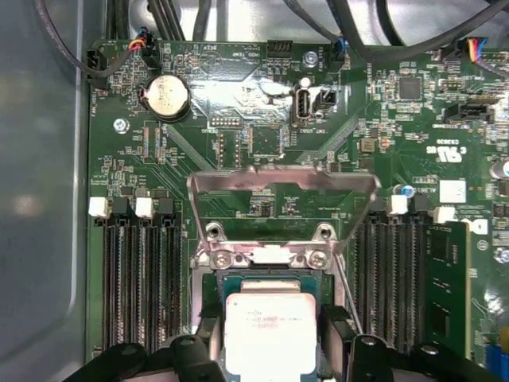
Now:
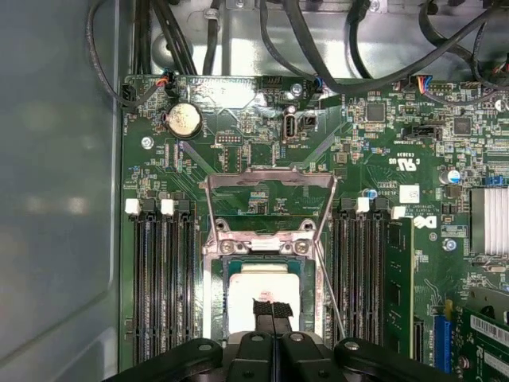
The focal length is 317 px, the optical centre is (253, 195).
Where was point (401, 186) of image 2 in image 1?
[442, 181]
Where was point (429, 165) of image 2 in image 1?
[478, 154]
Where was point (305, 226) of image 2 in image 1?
[322, 232]
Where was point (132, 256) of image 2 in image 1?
[101, 270]
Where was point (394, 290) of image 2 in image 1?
[440, 315]
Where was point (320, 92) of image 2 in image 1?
[342, 61]
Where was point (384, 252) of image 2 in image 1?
[422, 265]
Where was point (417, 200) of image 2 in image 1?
[462, 200]
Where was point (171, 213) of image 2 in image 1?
[149, 216]
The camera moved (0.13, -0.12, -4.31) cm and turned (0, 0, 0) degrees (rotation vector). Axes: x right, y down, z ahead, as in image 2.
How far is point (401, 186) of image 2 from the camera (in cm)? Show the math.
Same point in image 1: (442, 181)
Lens distortion: small
Without the rotation = (442, 181) rotated by (0, 0, 0) degrees = (442, 181)
Parallax in x = 442 - 401 = 41 px
Pixels from centre = 442 - 253 = 189 px
Depth = (focal length · move right - pixels from centre · move ahead) / parallax = (317 · 0.13 - 189 · (-4.31)) / 41 = (41.21 - (-814.59)) / 41 = 855.8 / 41 = 20.9 cm
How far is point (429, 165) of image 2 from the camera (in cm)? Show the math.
Same point in image 1: (478, 154)
Lens distortion: small
Without the rotation = (478, 154) rotated by (0, 0, 0) degrees = (478, 154)
Parallax in x = 478 - 429 = 49 px
Pixels from centre = 478 - 253 = 225 px
Depth = (focal length · move right - pixels from centre · move ahead) / parallax = (317 · 0.13 - 225 · (-4.31)) / 49 = (41.21 - (-969.75)) / 49 = 1010.96 / 49 = 20.6 cm
